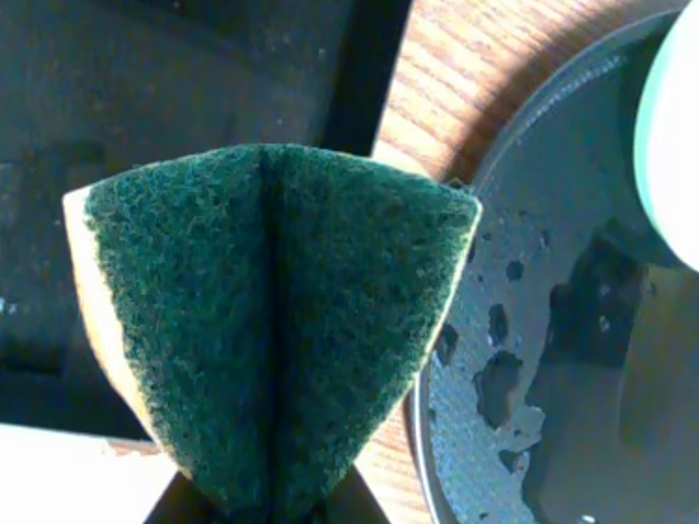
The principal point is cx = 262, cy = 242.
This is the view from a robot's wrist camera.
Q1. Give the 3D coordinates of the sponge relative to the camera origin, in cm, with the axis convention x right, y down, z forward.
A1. 0.1, 0.2, 8.2

